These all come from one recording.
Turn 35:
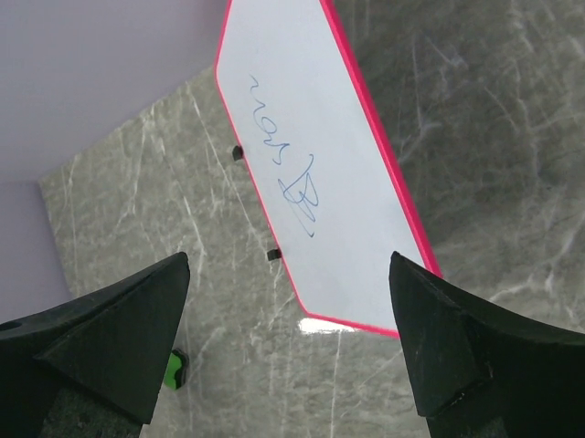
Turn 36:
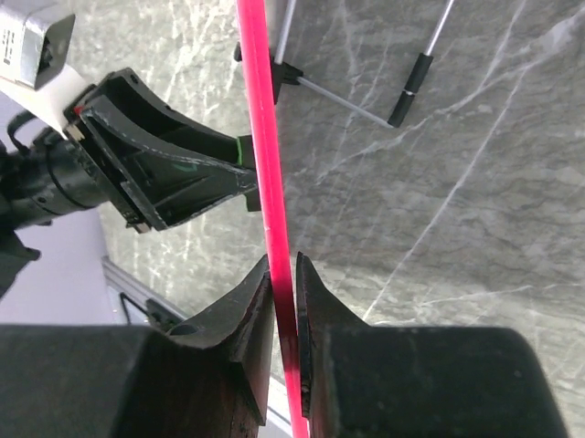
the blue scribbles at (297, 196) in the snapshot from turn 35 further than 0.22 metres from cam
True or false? True.
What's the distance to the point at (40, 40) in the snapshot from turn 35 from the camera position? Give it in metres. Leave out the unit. 0.385
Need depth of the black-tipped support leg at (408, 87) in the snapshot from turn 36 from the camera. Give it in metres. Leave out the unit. 0.273
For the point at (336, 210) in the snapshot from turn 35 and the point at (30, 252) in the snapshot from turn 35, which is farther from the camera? point at (30, 252) in the snapshot from turn 35
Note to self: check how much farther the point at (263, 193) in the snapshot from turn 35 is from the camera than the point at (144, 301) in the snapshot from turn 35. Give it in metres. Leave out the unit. 0.358
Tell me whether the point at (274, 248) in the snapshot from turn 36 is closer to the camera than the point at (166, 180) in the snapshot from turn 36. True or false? True.
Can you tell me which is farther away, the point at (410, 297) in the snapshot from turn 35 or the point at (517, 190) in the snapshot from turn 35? point at (517, 190) in the snapshot from turn 35
